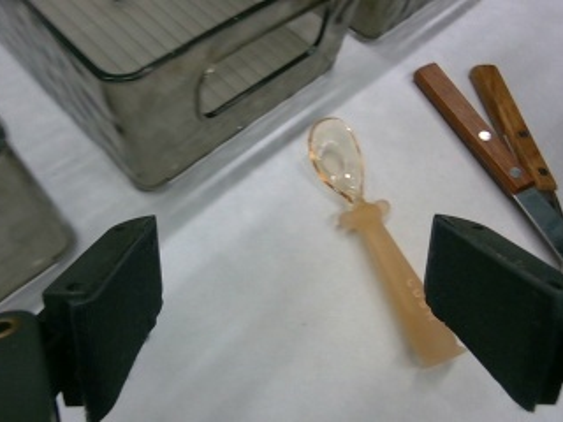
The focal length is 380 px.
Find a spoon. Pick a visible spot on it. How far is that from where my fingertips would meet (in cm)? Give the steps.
Where the fingertips would meet: at (296, 236), depth ~ 11.4 cm
Spoon: at (335, 153), depth ~ 21.7 cm
Forward = object depth - fingertip depth = 21.7 - 11.4 = 10.3 cm
Right of the fingertips ~ 3.1 cm
Down from the fingertips ~ -4.0 cm
Straight-line distance = sqrt(forward**2 + right**2 + down**2) = sqrt(10.3**2 + 3.1**2 + (-4.0)**2) = 11.5 cm
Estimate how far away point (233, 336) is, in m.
0.17
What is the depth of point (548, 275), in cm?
6.9
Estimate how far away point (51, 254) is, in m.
0.16
